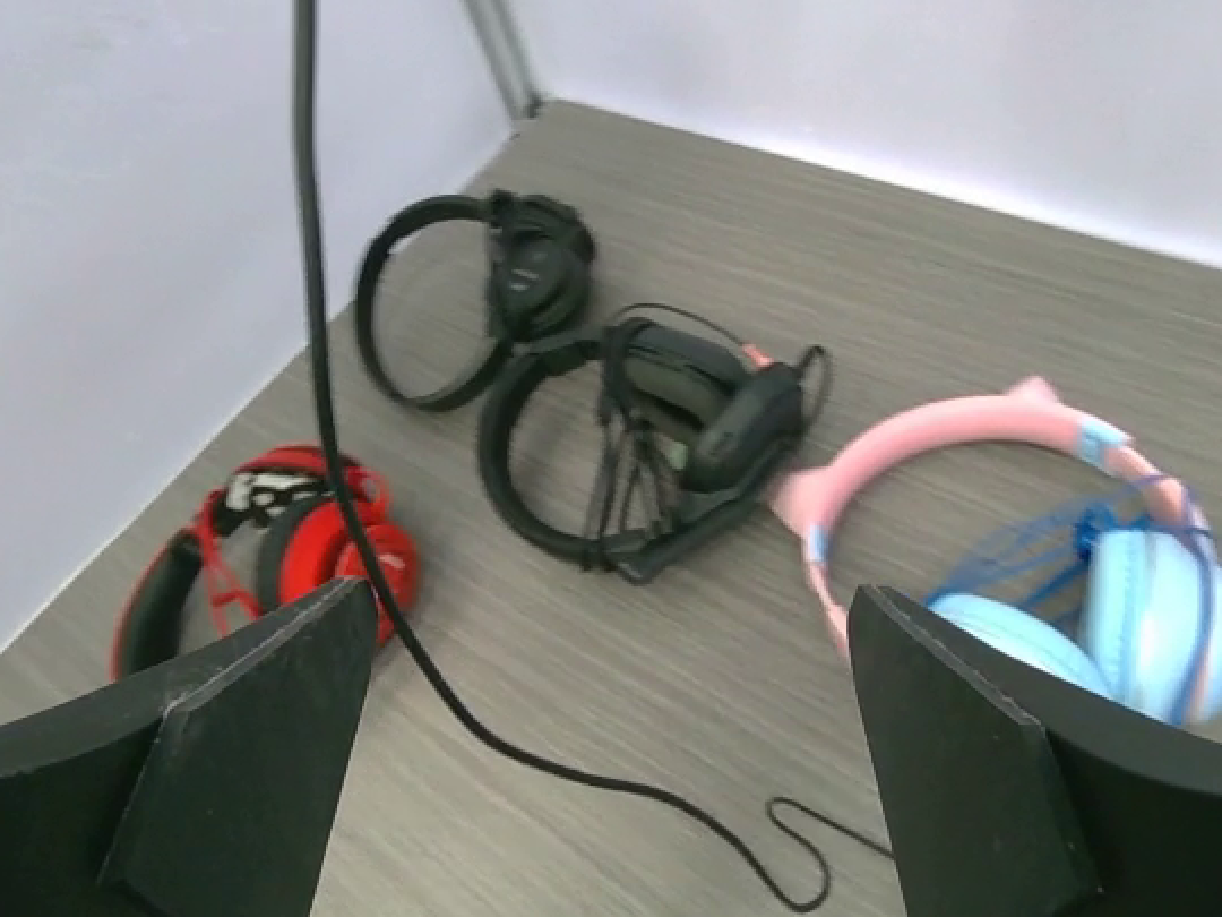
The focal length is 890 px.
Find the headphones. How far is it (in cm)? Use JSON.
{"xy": [541, 247], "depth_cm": 57.7}
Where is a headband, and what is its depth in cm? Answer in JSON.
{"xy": [1030, 413], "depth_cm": 46.4}
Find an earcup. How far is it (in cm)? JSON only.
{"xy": [1051, 650], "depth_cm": 35.2}
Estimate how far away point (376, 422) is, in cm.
61.8
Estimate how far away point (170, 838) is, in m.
0.085
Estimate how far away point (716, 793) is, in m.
0.428
